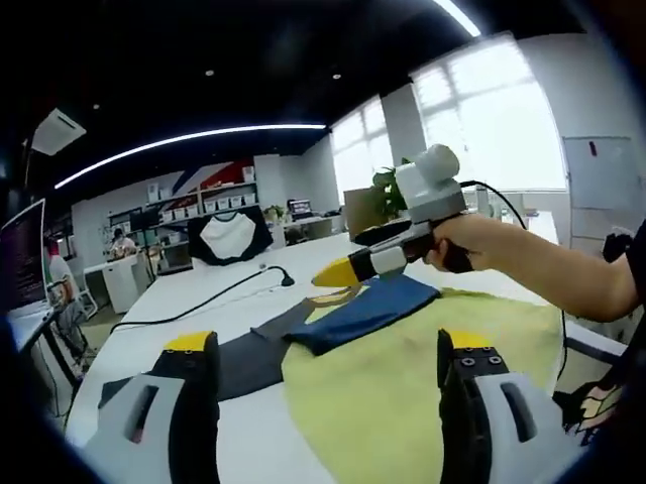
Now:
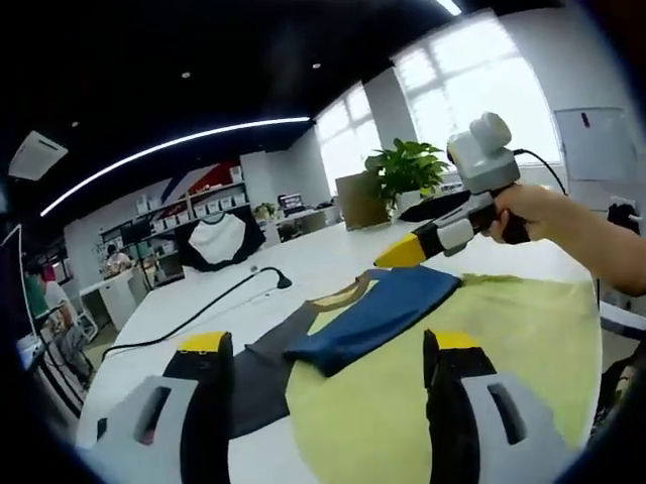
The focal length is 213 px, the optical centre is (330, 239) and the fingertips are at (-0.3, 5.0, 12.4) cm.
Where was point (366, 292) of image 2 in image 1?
[358, 295]
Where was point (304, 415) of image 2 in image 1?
[295, 383]
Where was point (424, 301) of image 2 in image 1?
[404, 306]
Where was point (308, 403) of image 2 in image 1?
[299, 374]
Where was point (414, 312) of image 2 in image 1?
[394, 313]
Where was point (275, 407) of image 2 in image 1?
[272, 375]
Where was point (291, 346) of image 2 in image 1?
[290, 330]
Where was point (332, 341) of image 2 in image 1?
[324, 329]
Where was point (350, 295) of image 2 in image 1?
[343, 297]
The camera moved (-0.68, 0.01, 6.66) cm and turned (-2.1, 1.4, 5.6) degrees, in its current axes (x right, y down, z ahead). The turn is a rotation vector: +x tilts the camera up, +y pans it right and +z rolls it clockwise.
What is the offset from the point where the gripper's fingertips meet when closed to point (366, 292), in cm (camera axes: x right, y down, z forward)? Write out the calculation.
Same point in image 1: (358, 295)
Lens distortion: small
Without the rotation = (358, 295) rotated by (2.1, -1.4, -5.6) degrees = (357, 284)
Shift in x = 357 − 366 = -9 px, too small to triangulate
Depth ≈ 35.7 cm
Right of the camera ≈ 6.3 cm
Down from the camera ≈ 9.3 cm
From the fingertips = (right, down, depth) − fingertips = (6.3, 9.3, 35.7) − (-0.3, 5.0, 12.4) = (6.6, 4.3, 23.3) cm
Between the fingers? no
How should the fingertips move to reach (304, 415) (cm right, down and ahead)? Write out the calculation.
Same point in image 1: (295, 383)
Lens distortion: too large to triangulate
Depth ≈ 14.6 cm
Right of the camera ≈ -2.4 cm
Down from the camera ≈ 16.5 cm
From the fingertips = (right, down, depth) − fingertips = (-2.4, 16.5, 14.6) − (-0.3, 5.0, 12.4) = (-2.1, 11.5, 2.2) cm
Between the fingers? no
